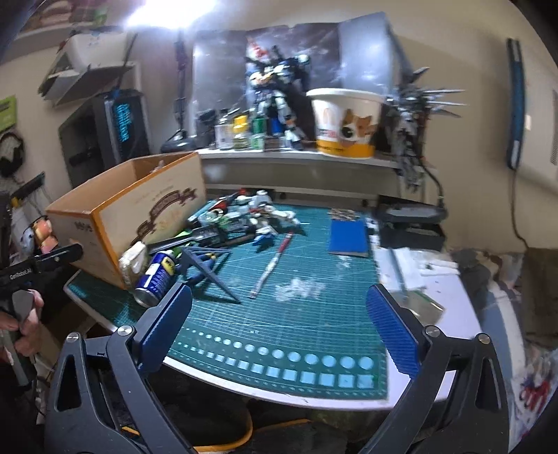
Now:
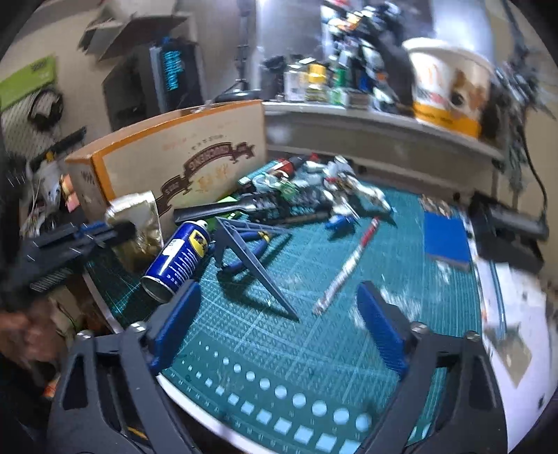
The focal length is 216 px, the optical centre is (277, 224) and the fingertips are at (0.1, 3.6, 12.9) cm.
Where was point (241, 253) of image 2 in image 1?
[200, 268]
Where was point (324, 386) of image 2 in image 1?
[263, 337]
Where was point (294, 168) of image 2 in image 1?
[227, 204]
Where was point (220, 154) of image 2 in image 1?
[172, 200]
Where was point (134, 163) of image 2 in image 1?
[118, 216]
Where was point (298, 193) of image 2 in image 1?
[231, 223]
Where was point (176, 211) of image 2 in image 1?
[148, 246]
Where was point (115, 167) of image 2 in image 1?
[107, 220]
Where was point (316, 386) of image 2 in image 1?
[258, 338]
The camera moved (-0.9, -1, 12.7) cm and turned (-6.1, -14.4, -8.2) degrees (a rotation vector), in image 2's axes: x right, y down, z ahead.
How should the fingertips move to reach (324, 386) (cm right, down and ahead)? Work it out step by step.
Match in image 1: (263, 337)
Lens distortion: too large to triangulate
Estimated depth ≈ 13.0 cm
Right of the camera ≈ 3.7 cm
Down from the camera ≈ 12.5 cm
From the fingertips = (right, down, depth) - fingertips = (3.7, 12.5, 13.0) - (0.1, 3.6, 12.9) = (3.6, 8.9, 0.1) cm
Between the fingers? no
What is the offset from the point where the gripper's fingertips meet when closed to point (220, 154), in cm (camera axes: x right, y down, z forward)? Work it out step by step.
Match in image 1: (172, 200)
Lens distortion: too large to triangulate
Estimated depth ≈ 32.6 cm
Right of the camera ≈ -9.0 cm
Down from the camera ≈ -11.4 cm
From the fingertips = (right, down, depth) - fingertips = (-9.0, -11.4, 32.6) - (0.1, 3.6, 12.9) = (-9.1, -15.0, 19.7) cm
Between the fingers? no
